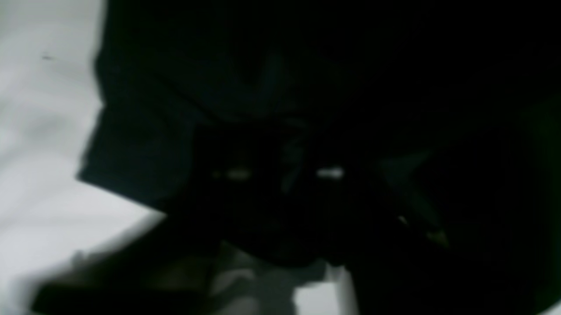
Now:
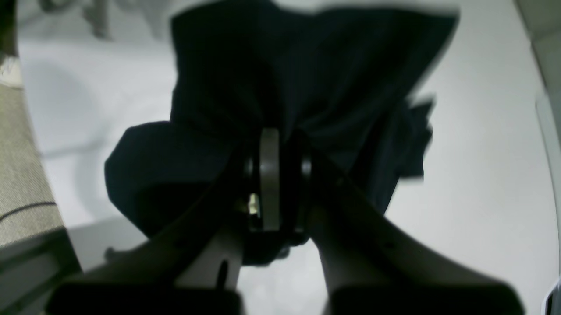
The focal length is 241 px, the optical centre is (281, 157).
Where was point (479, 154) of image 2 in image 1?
out of view
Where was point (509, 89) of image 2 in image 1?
out of view
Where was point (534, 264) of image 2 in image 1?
out of view
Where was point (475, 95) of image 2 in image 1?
out of view
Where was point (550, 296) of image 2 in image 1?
out of view
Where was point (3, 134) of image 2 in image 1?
out of view
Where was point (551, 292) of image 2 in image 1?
out of view
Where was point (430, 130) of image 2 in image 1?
out of view
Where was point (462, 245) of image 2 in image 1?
out of view
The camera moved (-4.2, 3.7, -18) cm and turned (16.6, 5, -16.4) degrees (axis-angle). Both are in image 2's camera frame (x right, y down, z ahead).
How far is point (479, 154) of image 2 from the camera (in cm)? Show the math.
Same point in image 1: out of view, so can't triangulate
Estimated depth: about 37.2 cm
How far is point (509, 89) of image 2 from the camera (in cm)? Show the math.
Same point in image 1: out of view, so can't triangulate
Estimated depth: about 39.8 cm
